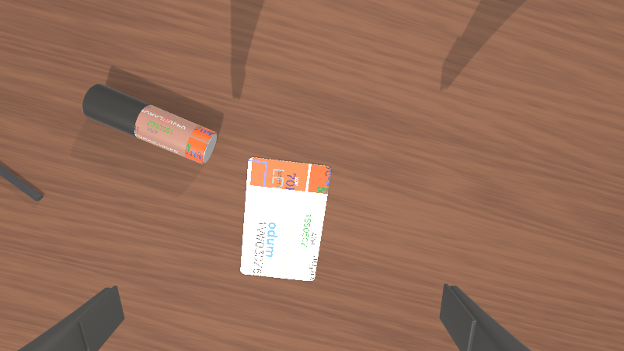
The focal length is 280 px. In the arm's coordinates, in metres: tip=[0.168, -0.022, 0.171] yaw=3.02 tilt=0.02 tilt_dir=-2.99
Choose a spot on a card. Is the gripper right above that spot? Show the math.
Card: at (284, 218)
Where the gripper would land: (287, 203)
Error right in the image: about -0.003 m
Error up in the image: about -0.011 m
Image right, in the arm's axes = (cos(yaw), sin(yaw)) = (cos(3.02), sin(3.02)) = (-0.993, 0.121)
Image up, in the arm's axes = (-sin(yaw), cos(yaw)) = (-0.121, -0.993)
Move = error right * image right + error up * image up = -0.003 * (-0.993, 0.121) + (-0.011) * (-0.121, -0.993) = (0.004, 0.011) m
Target = tip + move = (0.168, -0.022) + (0.004, 0.011) = (0.172, -0.011) m
Length of the move = sqrt(0.004^2 + 0.011^2) = 0.012 m
Lined up (within 0.02 m)? 0.012 < 0.02, so yes
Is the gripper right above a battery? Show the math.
Battery: at (148, 123)
Where the gripper would land: (287, 203)
Error right in the image: about -0.074 m
Error up in the image: about 0.055 m
Image right, in the arm's axes = (cos(yaw), sin(yaw)) = (cos(3.02), sin(3.02)) = (-0.993, 0.121)
Image up, in the arm's axes = (-sin(yaw), cos(yaw)) = (-0.121, -0.993)
Move = error right * image right + error up * image up = -0.074 * (-0.993, 0.121) + 0.055 * (-0.121, -0.993) = (0.067, -0.064) m
Target = tip + move = (0.168, -0.022) + (0.067, -0.064) = (0.235, -0.086) m
Length of the move = sqrt(0.067^2 + (-0.064)^2) = 0.093 m
Lined up (within 0.02 m)? 0.093 >= 0.02, so no
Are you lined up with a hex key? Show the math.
Hex key: at (6, 175)
Where the gripper would land: (287, 203)
Error right in the image: about -0.181 m
Error up in the image: about 0.024 m
Image right, in the arm's axes = (cos(yaw), sin(yaw)) = (cos(3.02), sin(3.02)) = (-0.993, 0.121)
Image up, in the arm's axes = (-sin(yaw), cos(yaw)) = (-0.121, -0.993)
Move = error right * image right + error up * image up = -0.181 * (-0.993, 0.121) + 0.024 * (-0.121, -0.993) = (0.177, -0.046) m
Target = tip + move = (0.168, -0.022) + (0.177, -0.046) = (0.345, -0.068) m
Length of the move = sqrt(0.177^2 + (-0.046)^2) = 0.183 m
Lined up (within 0.02 m)? 0.183 >= 0.02, so no
